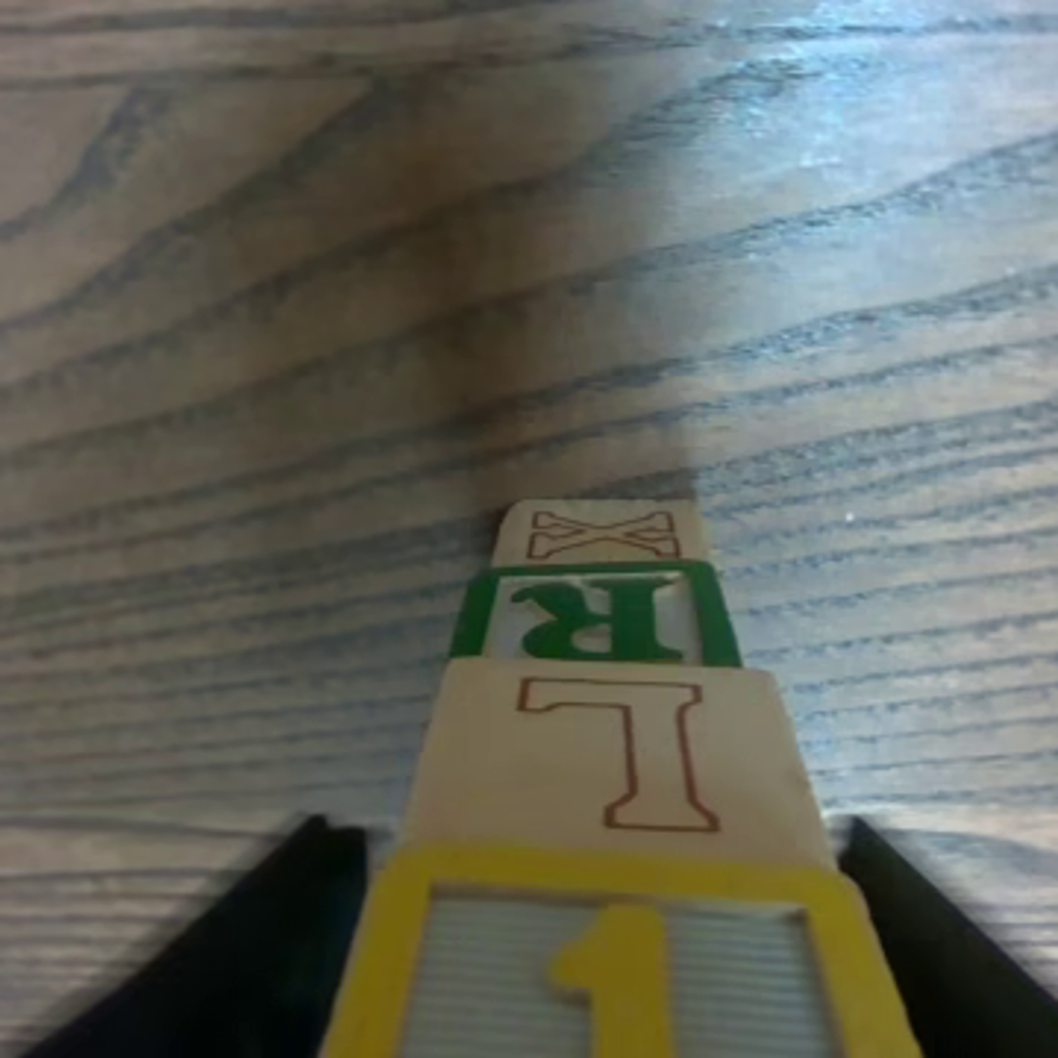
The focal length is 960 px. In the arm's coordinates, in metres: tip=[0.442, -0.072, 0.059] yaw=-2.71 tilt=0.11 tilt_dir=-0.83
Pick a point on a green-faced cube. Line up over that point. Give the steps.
Green-faced cube: at (624, 612)
Where the gripper would land: (575, 605)
Error right in the image ~ 0.006 m
Error up in the image ~ 0.021 m
Image right, in the arm's axes = (cos(yaw), sin(yaw)) = (cos(-2.71), sin(-2.71)) = (-0.908, -0.418)
Image up, in the arm's axes = (-sin(yaw), cos(yaw)) = (0.418, -0.908)
Move = error right * image right + error up * image up = 0.006 * (-0.908, -0.418) + 0.021 * (0.418, -0.908) = (0.003, -0.022) m
New position = tip + move = (0.442, -0.072) + (0.003, -0.022) = (0.445, -0.094) m
Length of the move = sqrt(0.003**2 + (-0.022)**2) = 0.022 m
Lined up already (within 0.02 m)? 0.022 >= 0.02, so no
